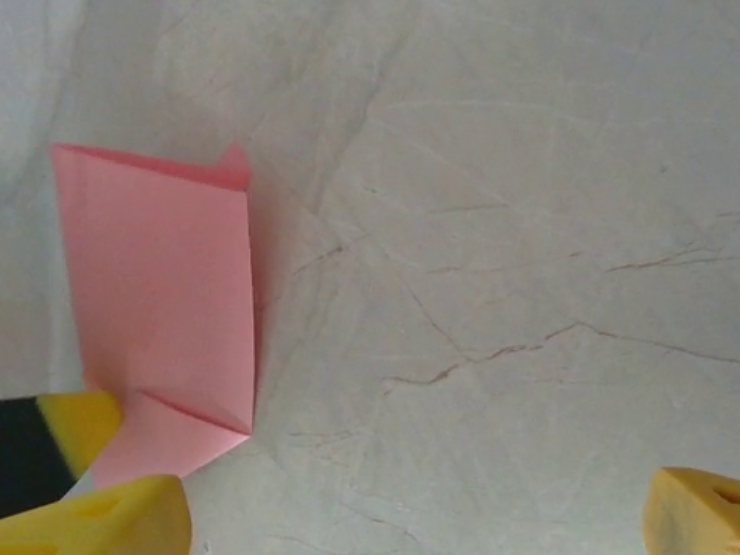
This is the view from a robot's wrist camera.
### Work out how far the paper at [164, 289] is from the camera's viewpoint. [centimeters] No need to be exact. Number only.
24

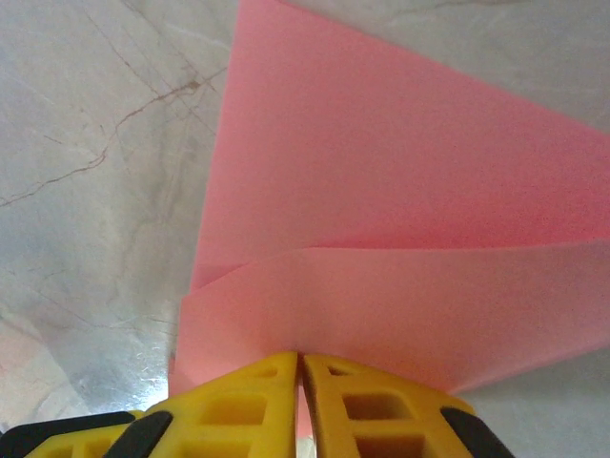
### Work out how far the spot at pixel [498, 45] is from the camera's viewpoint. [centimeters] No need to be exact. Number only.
5

